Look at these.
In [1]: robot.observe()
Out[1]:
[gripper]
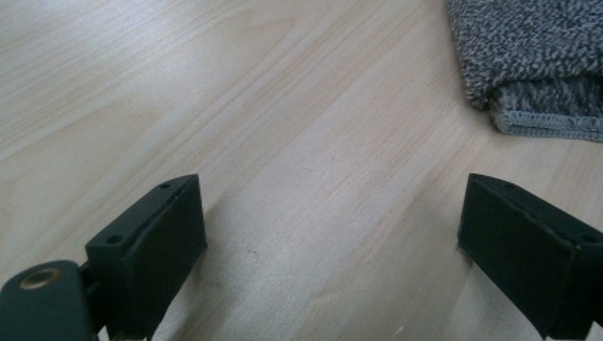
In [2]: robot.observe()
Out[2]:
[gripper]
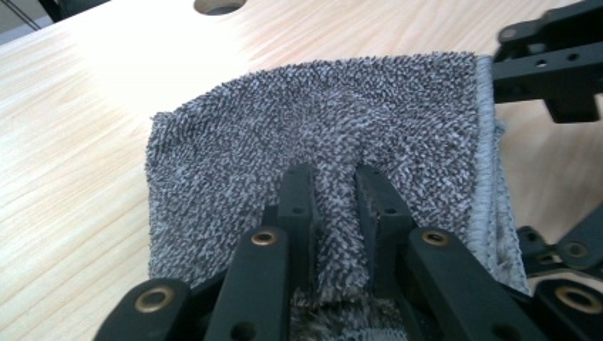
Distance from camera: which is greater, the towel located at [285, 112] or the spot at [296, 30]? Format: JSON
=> {"estimate": "spot at [296, 30]"}
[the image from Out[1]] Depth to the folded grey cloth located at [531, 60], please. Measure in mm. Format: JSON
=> {"estimate_mm": 116}
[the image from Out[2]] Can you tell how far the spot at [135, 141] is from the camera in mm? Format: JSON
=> {"estimate_mm": 191}
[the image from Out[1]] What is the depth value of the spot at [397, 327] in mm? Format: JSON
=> {"estimate_mm": 89}
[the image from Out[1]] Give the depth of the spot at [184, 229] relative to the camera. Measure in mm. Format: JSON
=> {"estimate_mm": 78}
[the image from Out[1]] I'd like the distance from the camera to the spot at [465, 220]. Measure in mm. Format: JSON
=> {"estimate_mm": 86}
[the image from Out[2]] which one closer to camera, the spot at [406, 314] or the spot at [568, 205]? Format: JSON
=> {"estimate": "spot at [406, 314]"}
